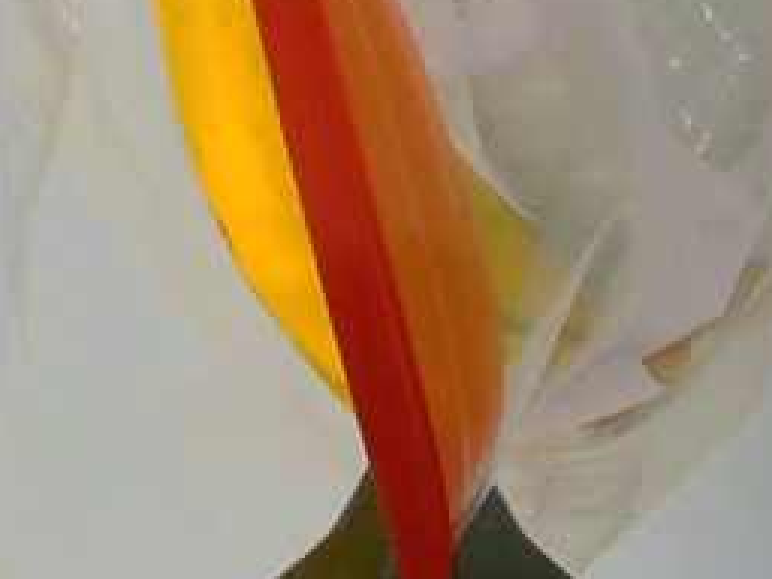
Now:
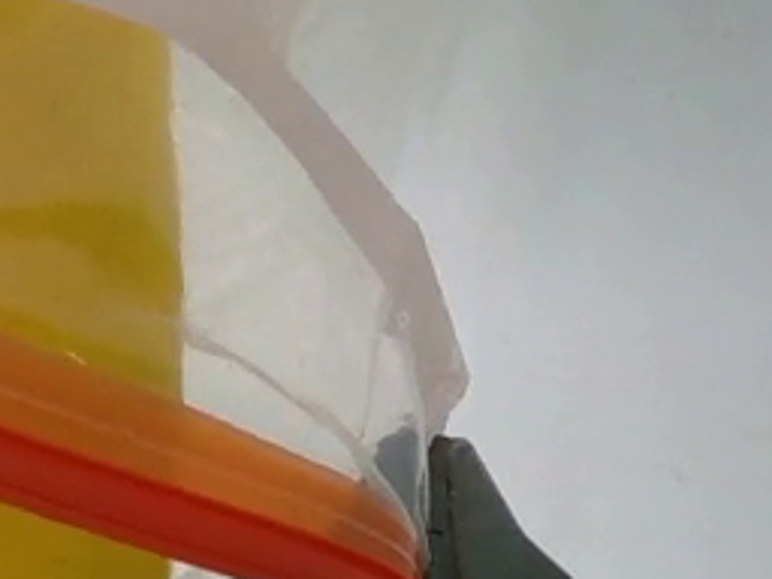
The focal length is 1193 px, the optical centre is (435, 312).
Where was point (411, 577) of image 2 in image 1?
on the gripper
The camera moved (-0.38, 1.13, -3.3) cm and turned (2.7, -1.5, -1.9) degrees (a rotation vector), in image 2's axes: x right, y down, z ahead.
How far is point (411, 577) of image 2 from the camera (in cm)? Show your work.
Match in image 1: it moves with the camera, so can't triangulate
Estimated depth ≈ 10.0 cm
